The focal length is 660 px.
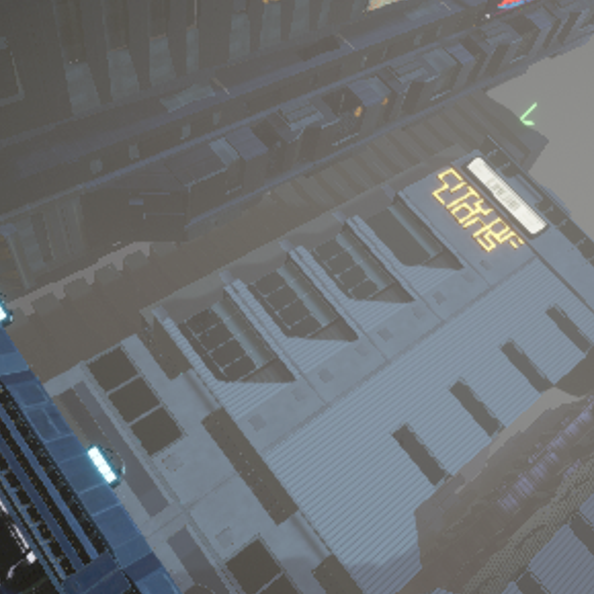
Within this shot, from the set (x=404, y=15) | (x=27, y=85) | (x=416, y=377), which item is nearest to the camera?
(x=27, y=85)

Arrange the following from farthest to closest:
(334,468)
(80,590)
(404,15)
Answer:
(404,15) > (334,468) > (80,590)

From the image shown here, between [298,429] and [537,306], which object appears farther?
[537,306]

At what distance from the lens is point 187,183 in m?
47.7

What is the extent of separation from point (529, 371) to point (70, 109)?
125ft

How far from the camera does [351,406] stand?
46396 mm

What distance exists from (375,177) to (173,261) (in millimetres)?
26339

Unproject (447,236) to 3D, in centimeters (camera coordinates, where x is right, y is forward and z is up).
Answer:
(1319, 5549, 521)

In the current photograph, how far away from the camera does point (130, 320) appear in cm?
6454

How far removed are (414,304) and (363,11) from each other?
2505 centimetres

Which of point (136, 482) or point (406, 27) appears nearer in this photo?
point (136, 482)

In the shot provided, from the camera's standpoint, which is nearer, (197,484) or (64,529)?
(64,529)

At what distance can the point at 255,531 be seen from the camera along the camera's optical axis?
135ft

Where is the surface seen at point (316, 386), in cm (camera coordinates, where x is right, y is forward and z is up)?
(160, 4679, -636)

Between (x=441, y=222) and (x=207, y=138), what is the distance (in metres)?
20.8

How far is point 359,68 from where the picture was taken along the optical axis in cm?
5592

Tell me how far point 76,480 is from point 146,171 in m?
34.1

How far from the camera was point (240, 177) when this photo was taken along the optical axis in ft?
169

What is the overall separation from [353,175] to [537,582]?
48699mm

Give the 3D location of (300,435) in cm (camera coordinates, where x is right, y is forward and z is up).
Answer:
(42, 4483, -943)

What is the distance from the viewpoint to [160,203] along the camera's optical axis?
48178 millimetres

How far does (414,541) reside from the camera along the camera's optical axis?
42.2 m

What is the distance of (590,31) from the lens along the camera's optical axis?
2871 inches
